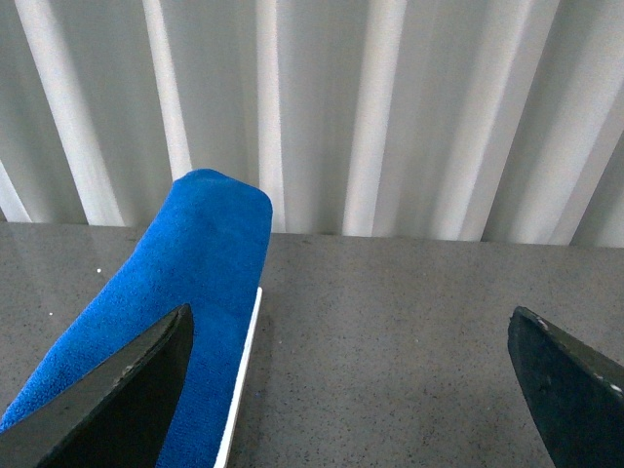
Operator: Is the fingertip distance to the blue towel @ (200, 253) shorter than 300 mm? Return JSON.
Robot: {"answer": true}
